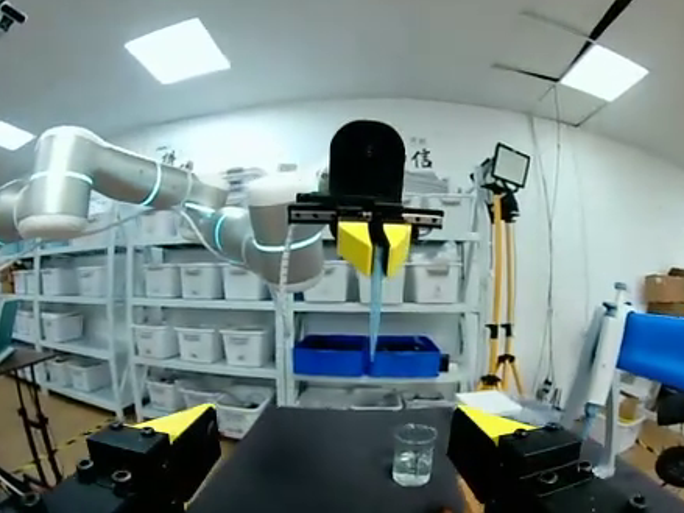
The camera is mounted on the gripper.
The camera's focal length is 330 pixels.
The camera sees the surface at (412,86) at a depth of 2380mm.
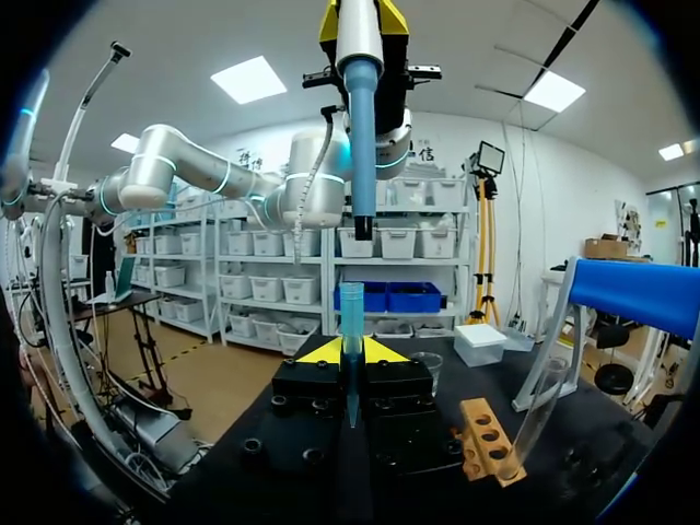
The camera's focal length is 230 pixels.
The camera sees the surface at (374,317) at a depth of 2117mm.
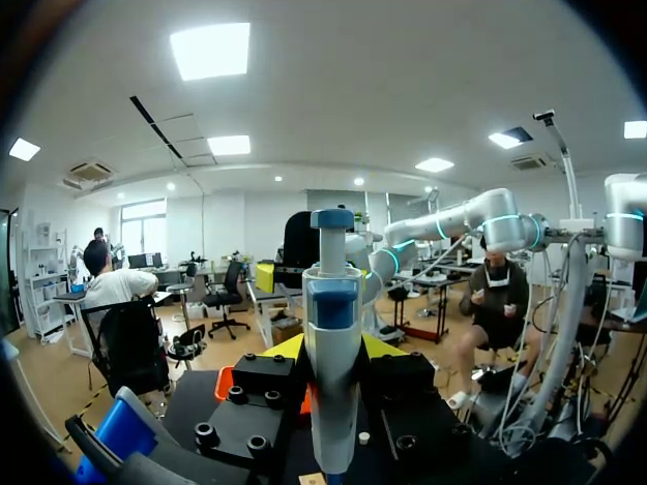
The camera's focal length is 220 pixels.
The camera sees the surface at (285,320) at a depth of 2385mm.
